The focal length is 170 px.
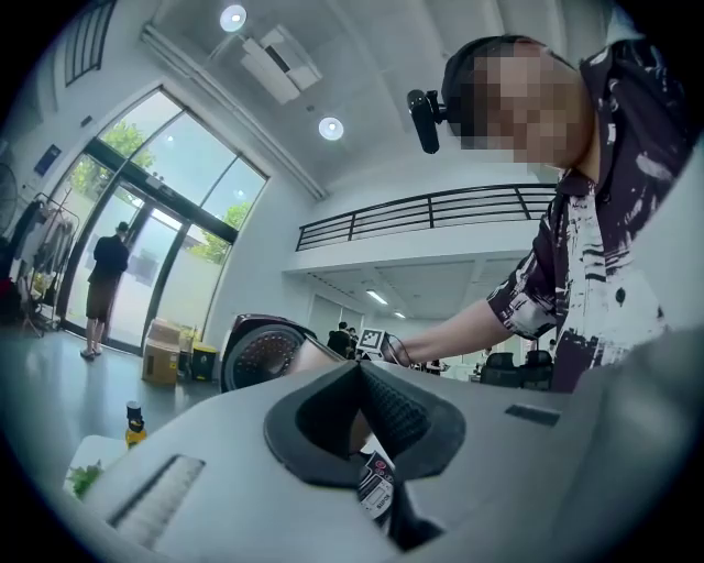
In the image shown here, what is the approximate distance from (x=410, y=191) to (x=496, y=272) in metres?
2.289

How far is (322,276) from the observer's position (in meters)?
4.470

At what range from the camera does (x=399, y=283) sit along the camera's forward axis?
3906 mm

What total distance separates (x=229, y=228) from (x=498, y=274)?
543.7cm

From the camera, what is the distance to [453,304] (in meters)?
4.561

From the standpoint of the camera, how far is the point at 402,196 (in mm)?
3029

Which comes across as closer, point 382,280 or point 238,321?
point 238,321

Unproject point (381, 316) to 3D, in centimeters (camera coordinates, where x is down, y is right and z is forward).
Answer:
(159.9, 118.7, 705.0)

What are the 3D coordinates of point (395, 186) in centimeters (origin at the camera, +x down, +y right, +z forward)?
(-199.1, 89.1, 323.2)

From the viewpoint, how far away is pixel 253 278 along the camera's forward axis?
10.147 ft

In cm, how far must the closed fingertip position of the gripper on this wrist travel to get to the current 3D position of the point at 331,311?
528.9

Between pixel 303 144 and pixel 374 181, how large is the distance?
241.4 centimetres

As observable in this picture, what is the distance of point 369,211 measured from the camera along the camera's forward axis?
10.706ft

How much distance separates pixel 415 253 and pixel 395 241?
38.8cm

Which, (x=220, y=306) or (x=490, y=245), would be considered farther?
(x=220, y=306)

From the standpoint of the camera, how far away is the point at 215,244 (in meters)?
2.649

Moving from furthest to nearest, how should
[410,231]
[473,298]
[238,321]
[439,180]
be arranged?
[473,298] → [439,180] → [410,231] → [238,321]

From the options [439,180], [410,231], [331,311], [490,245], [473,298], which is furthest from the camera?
[331,311]

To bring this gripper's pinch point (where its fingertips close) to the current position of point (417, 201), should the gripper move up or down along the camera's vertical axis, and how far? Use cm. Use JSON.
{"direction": "up", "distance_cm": 148.9}

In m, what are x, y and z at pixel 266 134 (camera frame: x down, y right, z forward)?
(-3.187, -1.910, 2.715)

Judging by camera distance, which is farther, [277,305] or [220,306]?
[277,305]

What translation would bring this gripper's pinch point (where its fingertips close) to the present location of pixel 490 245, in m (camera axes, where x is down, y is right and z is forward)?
(-0.495, 1.778, 1.694)

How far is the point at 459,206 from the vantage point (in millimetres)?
2376

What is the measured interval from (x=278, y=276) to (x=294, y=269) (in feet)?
1.453

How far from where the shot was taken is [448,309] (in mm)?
5122

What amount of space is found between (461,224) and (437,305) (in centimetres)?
340.8

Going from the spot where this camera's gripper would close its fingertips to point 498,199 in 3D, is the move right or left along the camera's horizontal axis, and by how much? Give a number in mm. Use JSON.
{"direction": "right", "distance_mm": 2372}
